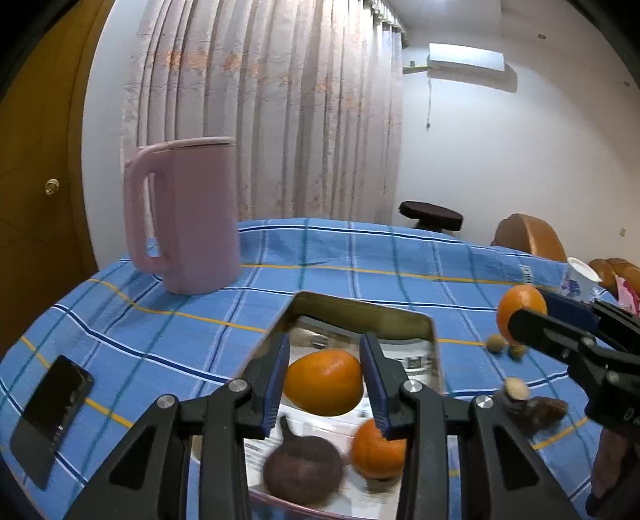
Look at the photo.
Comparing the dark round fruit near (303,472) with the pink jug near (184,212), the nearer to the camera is the dark round fruit.
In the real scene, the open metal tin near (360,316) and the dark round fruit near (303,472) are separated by 18 centimeters, point to point.
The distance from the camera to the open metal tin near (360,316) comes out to 26 centimeters.
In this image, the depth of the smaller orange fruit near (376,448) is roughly 12 centimeters.
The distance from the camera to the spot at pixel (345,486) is 12 centimeters.
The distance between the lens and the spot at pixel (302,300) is 26 centimeters.
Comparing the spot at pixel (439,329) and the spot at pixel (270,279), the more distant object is the spot at pixel (270,279).
